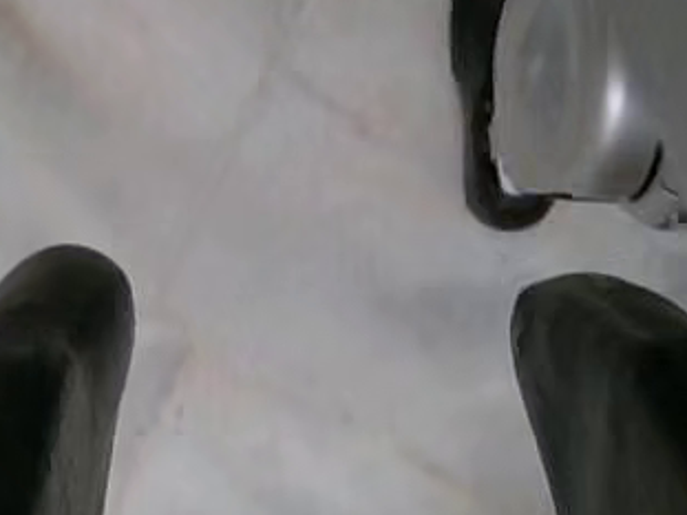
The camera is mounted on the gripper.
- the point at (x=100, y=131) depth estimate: 60.4 cm
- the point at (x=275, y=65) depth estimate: 59.1 cm
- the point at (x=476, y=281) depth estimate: 62.8 cm
